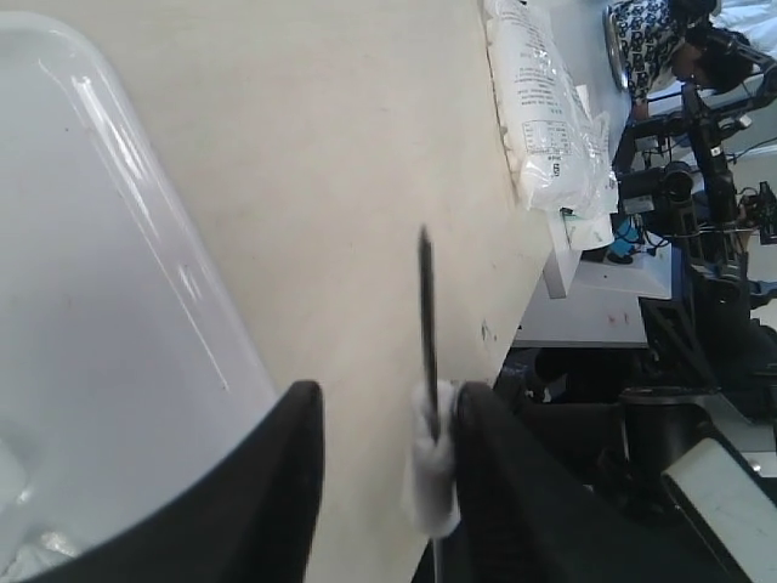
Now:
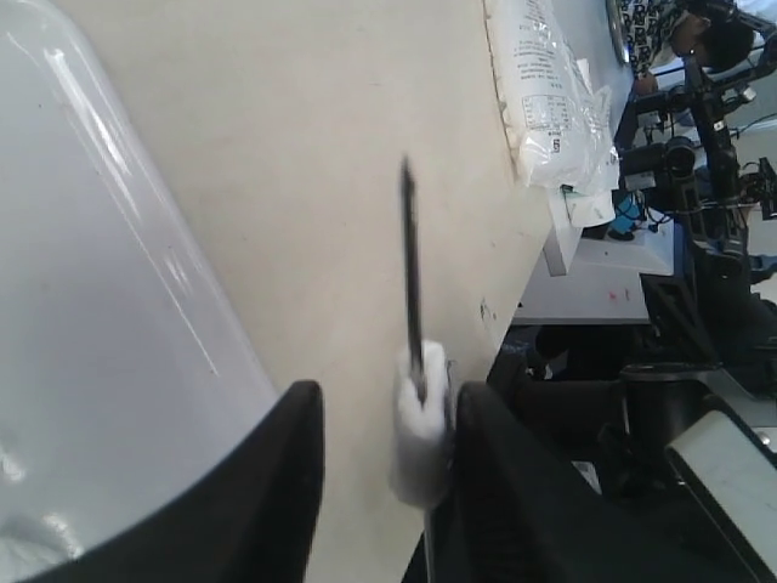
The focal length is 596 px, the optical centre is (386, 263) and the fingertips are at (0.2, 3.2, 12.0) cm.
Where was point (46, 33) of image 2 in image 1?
[74, 61]
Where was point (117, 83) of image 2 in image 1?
[138, 109]
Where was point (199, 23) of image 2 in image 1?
[215, 53]
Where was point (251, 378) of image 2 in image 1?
[260, 393]
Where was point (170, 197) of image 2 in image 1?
[188, 219]
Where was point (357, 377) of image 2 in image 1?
[362, 395]
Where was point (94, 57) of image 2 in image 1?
[118, 85]
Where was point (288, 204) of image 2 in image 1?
[296, 225]
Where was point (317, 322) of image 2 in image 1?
[324, 340]
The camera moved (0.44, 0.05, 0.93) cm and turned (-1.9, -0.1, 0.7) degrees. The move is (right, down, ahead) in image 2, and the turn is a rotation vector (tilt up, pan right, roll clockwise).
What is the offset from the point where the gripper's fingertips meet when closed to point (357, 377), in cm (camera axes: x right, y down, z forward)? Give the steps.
In image 1: (362, 395)
Lens distortion: small
Without the rotation = (362, 395) rotated by (1.9, 0.1, -0.7) degrees = (365, 375)
Disparity in x = 365 − 357 = 8 px, too small to triangulate
Estimated depth ≈ 37.9 cm
Right of the camera = (x − centre x) × depth / focal length = (357 − 386) × 37.9 / 596 = -1.8 cm
Down from the camera = (y − centre y) × depth / focal length = (377 − 263) × 37.9 / 596 = 7.2 cm
From the fingertips = (right, down, depth) − fingertips = (-1.8, 7.2, 37.9) − (0.2, 3.2, 12.0) = (-2.0, 4.0, 25.9) cm
Between the fingers? no
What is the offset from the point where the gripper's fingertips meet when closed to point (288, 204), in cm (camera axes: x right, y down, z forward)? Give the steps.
In image 1: (296, 225)
Lens distortion: small
Without the rotation = (296, 225) rotated by (1.9, 0.1, -0.7) degrees = (296, 206)
Disparity in x = 296 − 288 = 8 px, too small to triangulate
Estimated depth ≈ 34.7 cm
Right of the camera = (x − centre x) × depth / focal length = (288 − 386) × 34.7 / 596 = -5.7 cm
Down from the camera = (y − centre y) × depth / focal length = (204 − 263) × 34.7 / 596 = -3.4 cm
From the fingertips = (right, down, depth) − fingertips = (-5.7, -3.4, 34.7) − (0.2, 3.2, 12.0) = (-5.9, -6.6, 22.7) cm
Between the fingers? no
